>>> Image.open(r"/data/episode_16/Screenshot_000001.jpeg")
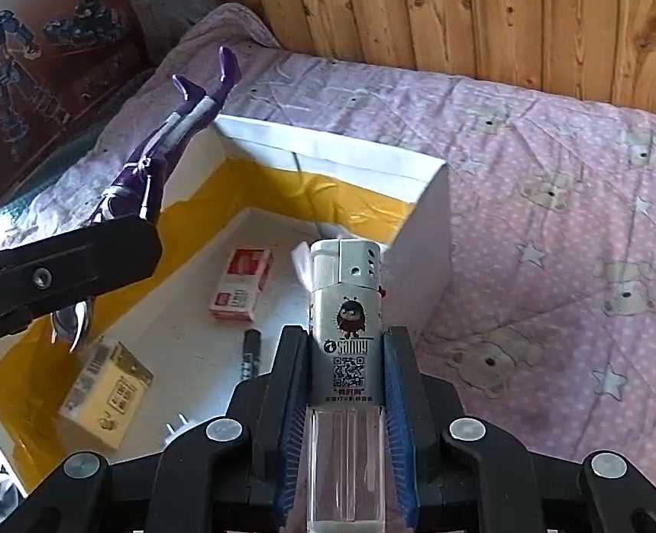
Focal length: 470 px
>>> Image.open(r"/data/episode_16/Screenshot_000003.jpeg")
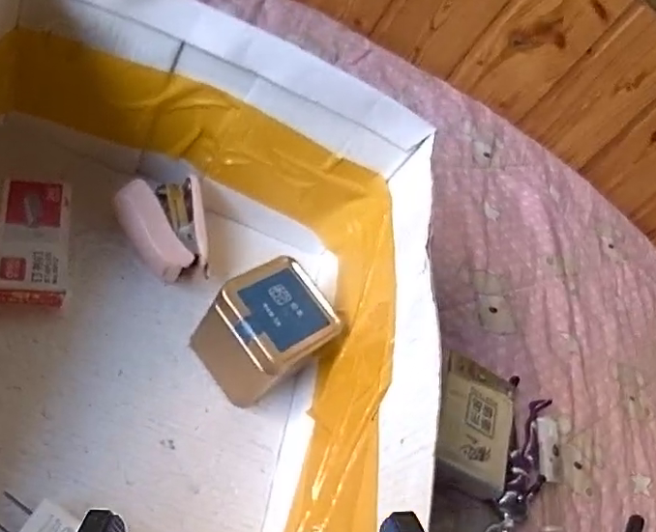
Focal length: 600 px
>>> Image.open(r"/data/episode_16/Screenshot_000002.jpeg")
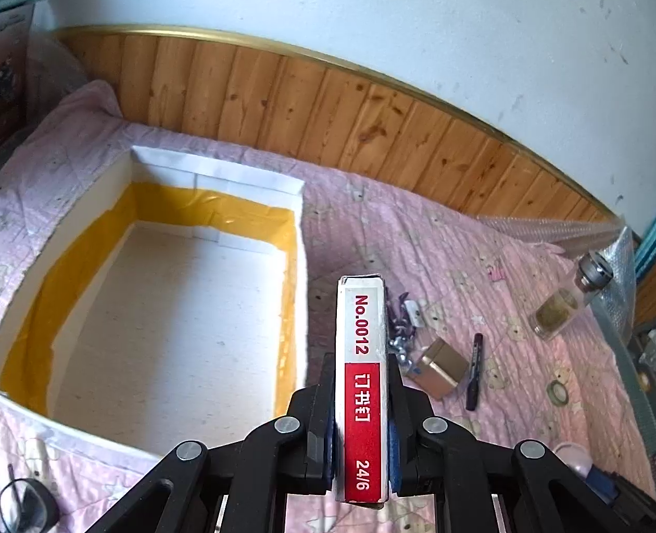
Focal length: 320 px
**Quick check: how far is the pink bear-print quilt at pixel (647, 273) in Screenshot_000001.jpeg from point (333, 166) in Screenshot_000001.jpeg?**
10.7in

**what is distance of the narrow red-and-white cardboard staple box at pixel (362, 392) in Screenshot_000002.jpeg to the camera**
I'd say 3.2in.

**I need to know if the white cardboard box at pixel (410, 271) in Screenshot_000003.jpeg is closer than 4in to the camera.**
no

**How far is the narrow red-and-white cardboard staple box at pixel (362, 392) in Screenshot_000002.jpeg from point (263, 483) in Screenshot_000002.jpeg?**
It's about 1.5in.

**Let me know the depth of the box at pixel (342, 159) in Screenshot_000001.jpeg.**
Approximately 13.0in.

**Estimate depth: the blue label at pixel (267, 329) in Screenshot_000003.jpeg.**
The blue label at pixel (267, 329) in Screenshot_000003.jpeg sits about 10.3in away.

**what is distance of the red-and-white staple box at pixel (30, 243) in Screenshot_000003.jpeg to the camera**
Roughly 10.4in.

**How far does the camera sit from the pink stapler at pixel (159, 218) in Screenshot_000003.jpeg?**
Roughly 11.8in.

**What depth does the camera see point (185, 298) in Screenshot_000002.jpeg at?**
13.4in.

